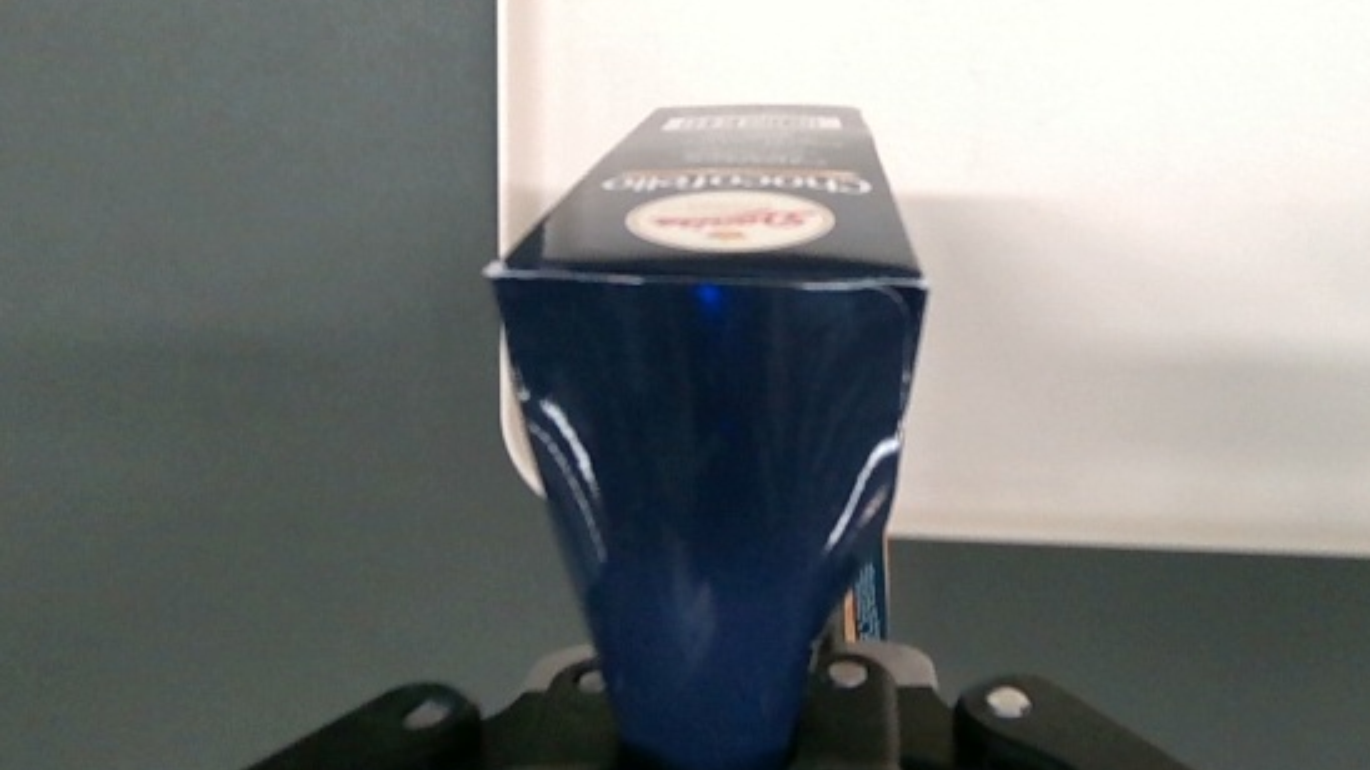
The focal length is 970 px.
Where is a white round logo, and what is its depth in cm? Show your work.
Location: (713, 223)
Edges: (626, 221), (833, 221)
Span in the image = 833 - 626 = 207 px
Actual span ≈ 2.0 cm
Distance = focal length × actual span / span in the image = 970 × 2.0 / 207 = 9.4 cm
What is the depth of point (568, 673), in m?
0.118
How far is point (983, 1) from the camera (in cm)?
26.5
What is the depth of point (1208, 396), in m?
0.288
